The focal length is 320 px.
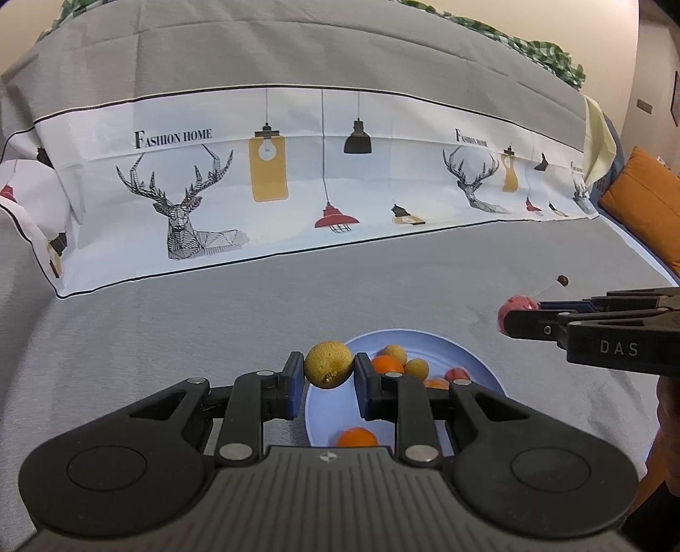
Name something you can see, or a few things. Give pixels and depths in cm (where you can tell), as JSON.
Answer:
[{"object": "orange cushion", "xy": [646, 200]}, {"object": "yellow lemon", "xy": [328, 364], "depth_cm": 14.0}, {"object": "light blue plate", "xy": [477, 364], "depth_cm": 30.3}, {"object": "printed white cloth band", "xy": [298, 178]}]

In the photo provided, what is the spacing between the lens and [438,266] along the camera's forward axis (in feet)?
1.538

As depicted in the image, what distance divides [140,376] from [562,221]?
1.013m

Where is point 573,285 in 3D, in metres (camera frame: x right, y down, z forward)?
(0.463, 0.002, 0.472)

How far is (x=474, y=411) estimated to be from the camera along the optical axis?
75 millimetres

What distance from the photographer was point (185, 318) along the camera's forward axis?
335 mm

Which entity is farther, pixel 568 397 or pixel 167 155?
pixel 167 155

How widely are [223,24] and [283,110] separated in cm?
19.5

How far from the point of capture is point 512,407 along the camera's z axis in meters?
0.075

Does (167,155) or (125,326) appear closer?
(125,326)

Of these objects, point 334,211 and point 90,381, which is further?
point 334,211

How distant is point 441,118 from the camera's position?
0.572 meters

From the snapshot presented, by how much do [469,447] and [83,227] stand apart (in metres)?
0.539

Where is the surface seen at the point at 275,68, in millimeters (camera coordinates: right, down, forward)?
(-93, -357, 429)

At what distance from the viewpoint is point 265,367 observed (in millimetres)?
304

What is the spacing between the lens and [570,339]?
0.391 ft

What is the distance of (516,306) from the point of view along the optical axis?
0.192 metres

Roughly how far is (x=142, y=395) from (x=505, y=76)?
94.8cm
